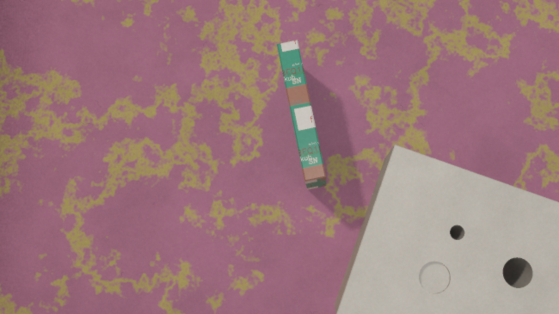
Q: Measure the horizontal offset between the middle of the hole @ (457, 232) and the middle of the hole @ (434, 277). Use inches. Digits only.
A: 1.2
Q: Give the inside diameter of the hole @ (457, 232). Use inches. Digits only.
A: 0.4
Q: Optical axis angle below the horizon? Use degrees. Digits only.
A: 81
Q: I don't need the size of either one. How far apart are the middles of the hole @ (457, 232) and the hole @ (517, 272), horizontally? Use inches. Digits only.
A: 1.7
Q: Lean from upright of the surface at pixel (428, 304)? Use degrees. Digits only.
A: 90
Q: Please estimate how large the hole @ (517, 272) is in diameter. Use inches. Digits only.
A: 0.7
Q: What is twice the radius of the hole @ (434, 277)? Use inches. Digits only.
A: 0.7
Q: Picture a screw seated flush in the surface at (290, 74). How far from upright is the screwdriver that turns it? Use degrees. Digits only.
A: 0
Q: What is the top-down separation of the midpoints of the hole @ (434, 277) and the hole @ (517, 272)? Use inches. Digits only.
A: 1.9
